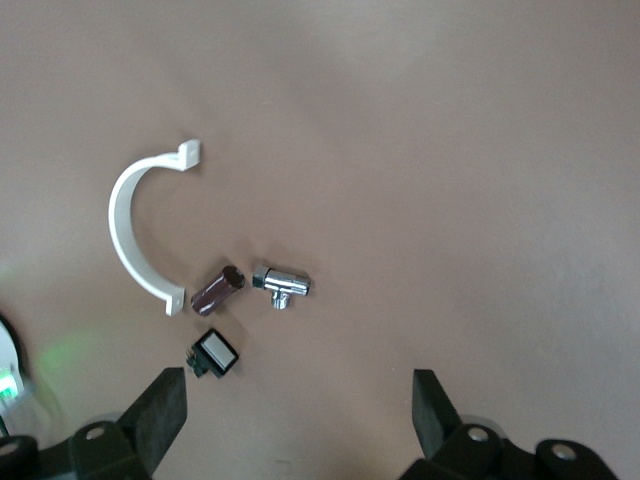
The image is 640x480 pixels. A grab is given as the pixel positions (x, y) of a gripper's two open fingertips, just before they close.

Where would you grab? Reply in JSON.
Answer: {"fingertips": [[206, 272], [235, 304]]}

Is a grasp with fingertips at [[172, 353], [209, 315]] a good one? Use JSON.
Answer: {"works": false, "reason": "slips"}

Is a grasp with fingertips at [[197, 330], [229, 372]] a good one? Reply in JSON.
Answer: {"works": true}

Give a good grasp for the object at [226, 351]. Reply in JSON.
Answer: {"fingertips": [[196, 330], [229, 373]]}

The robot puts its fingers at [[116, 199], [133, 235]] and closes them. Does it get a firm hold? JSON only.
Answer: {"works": false, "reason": "finger_hits_object"}

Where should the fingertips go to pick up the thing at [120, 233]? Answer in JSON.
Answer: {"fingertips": [[108, 193], [143, 204]]}

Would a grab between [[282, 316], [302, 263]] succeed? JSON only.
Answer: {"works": true}

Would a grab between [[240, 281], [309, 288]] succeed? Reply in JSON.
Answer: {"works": false, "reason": "blocked"}

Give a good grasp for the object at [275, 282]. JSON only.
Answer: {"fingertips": [[277, 310], [286, 263]]}

